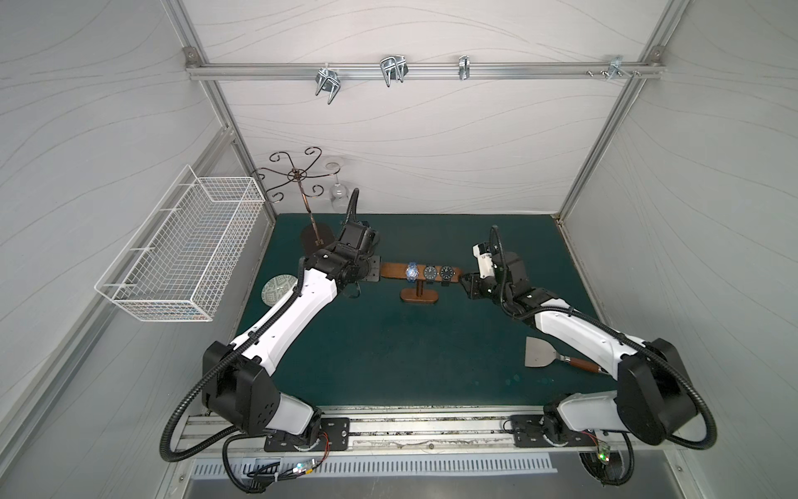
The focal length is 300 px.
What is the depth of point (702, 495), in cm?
68.9
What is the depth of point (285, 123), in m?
0.970
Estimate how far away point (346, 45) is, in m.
0.786
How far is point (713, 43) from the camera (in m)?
0.680
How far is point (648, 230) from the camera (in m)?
0.843
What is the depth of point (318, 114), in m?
0.926
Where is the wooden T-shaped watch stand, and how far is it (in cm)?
(388, 270), 89.2 cm
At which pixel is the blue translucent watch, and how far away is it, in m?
(412, 272), 0.870 m
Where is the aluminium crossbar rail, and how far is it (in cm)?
(205, 62), 81.1 cm
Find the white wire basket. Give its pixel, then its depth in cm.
(183, 259), 70.2 cm
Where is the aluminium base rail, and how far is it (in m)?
(382, 432), 0.764 m
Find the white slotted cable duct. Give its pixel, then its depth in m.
(238, 468), 0.712 m
